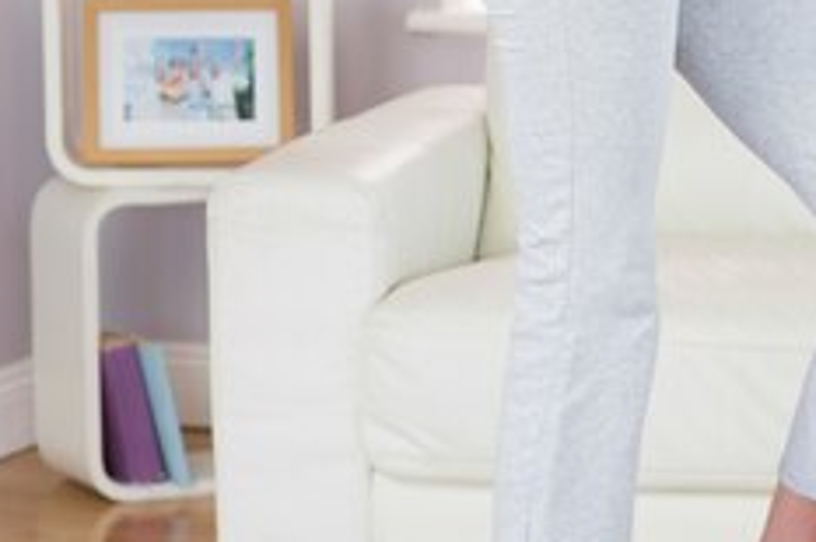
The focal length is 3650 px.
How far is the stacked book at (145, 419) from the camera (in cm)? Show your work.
Opposite edges: (142, 341), (146, 486)
True size ≈ 20.6 cm
Size in the image = sqrt((146 - 142)^2 + (486 - 341)^2) = 145 px
Depth = focal length * true size / size in the image = 3650 * 20.6 / 145 = 518.6 cm
